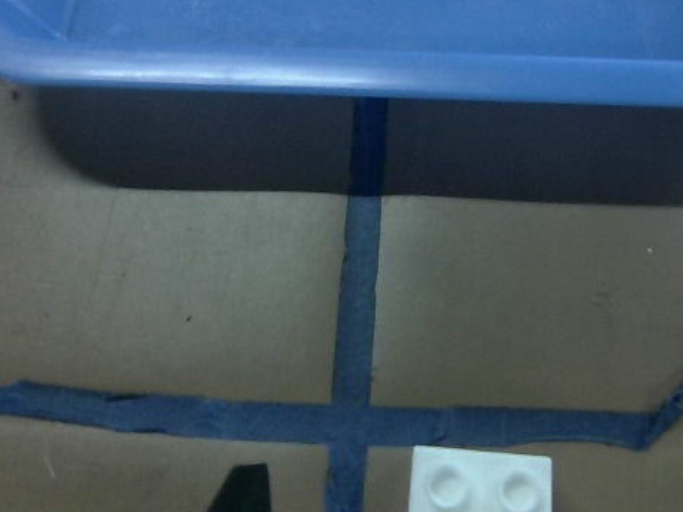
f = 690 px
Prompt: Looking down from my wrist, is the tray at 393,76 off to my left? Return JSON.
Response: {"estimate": true}

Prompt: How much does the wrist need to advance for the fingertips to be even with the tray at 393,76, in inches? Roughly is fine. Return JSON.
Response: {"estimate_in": 1}

